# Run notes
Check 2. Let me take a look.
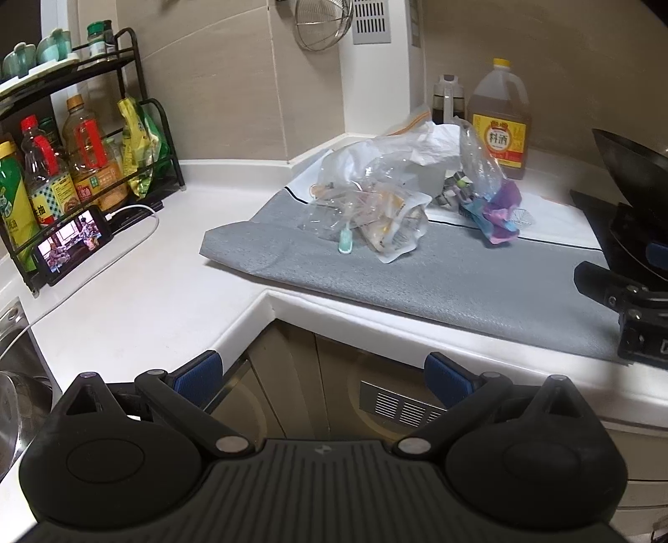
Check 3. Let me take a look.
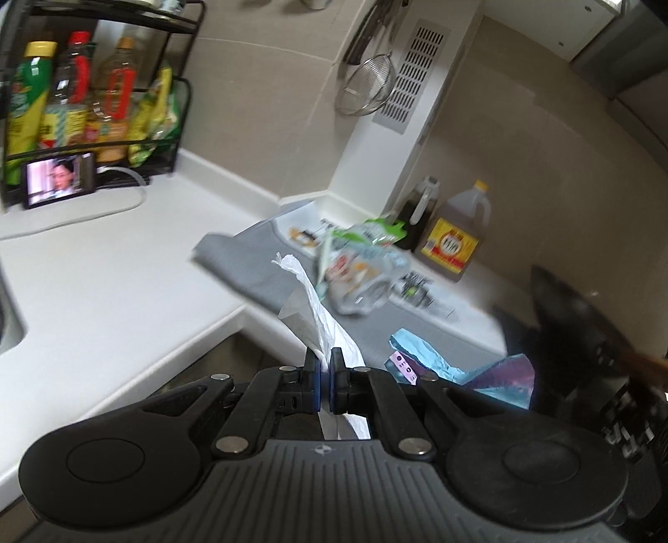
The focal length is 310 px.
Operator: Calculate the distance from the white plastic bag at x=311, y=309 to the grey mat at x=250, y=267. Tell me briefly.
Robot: Straight line: 26.4 centimetres.
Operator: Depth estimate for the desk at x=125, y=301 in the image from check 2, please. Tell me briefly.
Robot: 33.8 centimetres.
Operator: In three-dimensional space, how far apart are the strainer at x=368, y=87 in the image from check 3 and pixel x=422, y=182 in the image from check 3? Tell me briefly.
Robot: My estimate is 29.3 centimetres.
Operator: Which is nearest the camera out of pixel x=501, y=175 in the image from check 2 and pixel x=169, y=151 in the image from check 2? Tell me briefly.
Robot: pixel x=501, y=175 in the image from check 2
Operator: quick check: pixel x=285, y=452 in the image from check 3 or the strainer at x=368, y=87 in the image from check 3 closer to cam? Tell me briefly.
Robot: Closer: pixel x=285, y=452 in the image from check 3
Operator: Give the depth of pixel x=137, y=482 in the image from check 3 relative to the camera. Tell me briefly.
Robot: I'd say 4.2 centimetres.
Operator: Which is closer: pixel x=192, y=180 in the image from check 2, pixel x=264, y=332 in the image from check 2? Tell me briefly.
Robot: Pixel x=264, y=332 in the image from check 2 is nearer the lens.
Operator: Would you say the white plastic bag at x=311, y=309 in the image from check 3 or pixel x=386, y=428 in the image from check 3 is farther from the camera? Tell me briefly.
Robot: The white plastic bag at x=311, y=309 in the image from check 3, it's more distant.
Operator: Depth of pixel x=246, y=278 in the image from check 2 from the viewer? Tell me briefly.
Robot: About 34.9 centimetres.
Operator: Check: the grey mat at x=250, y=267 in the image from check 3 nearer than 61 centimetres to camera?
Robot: yes
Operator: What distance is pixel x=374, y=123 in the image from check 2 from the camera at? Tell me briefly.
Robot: Looks like 59.9 centimetres.
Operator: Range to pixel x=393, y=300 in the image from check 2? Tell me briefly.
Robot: 27.4 centimetres from the camera.
